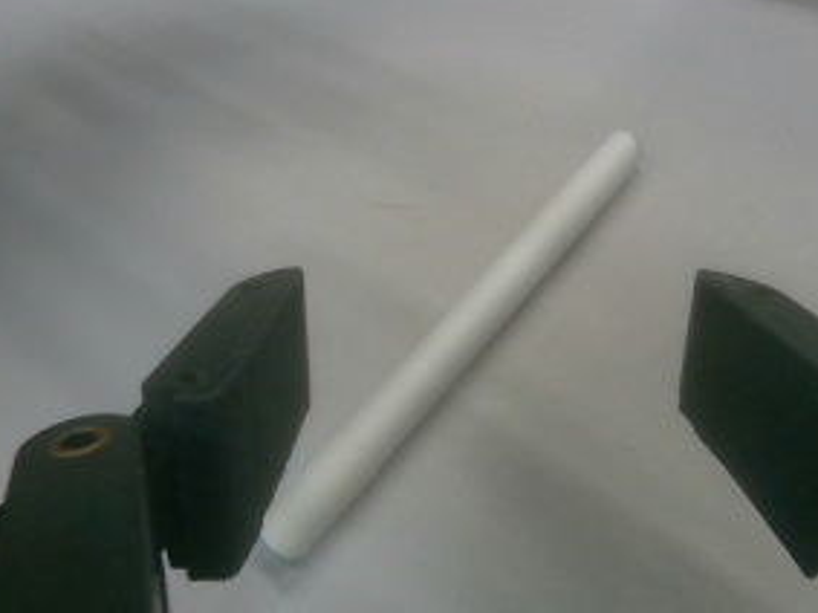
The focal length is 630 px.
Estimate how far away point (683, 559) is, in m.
0.127
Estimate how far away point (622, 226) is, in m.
0.178
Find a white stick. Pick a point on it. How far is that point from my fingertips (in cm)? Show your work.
Where the fingertips would meet: at (487, 303), depth ≈ 11.2 cm
White stick: at (304, 513), depth ≈ 13.1 cm
Forward = object depth - fingertip depth = 13.1 - 11.2 = 1.9 cm
Right of the fingertips ≈ -3.7 cm
Down from the fingertips ≈ 4.5 cm
Total distance = √(forward² + right² + down²) = √(1.9² + (-3.7)² + 4.5²) = 6.1 cm
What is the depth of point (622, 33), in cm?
23.1
